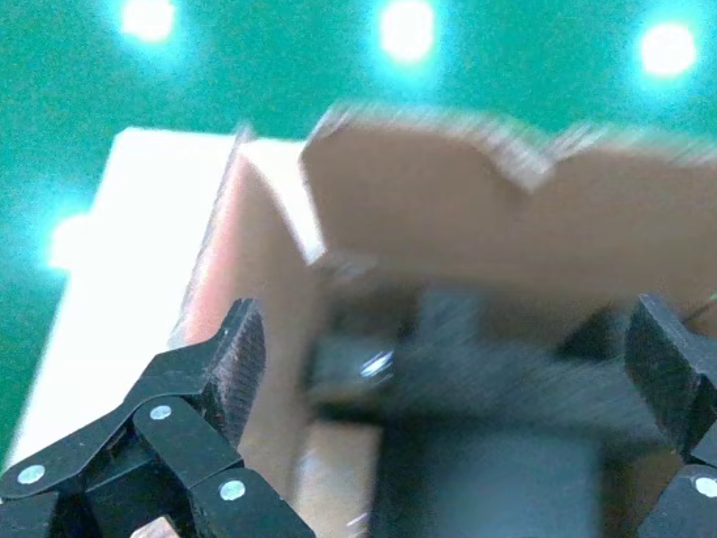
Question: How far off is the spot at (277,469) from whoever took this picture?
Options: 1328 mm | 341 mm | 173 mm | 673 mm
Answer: 341 mm

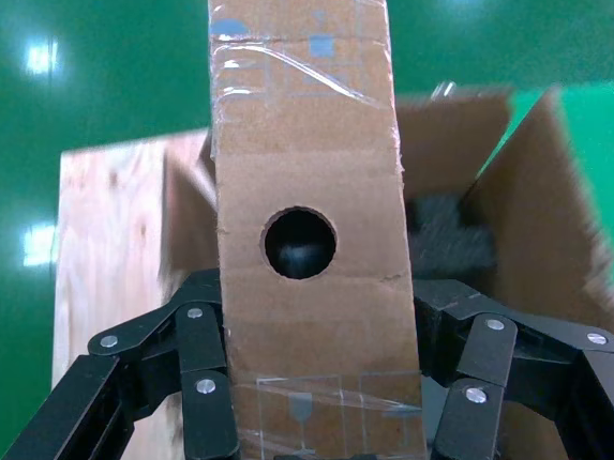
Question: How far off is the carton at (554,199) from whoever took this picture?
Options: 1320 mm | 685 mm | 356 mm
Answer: 356 mm

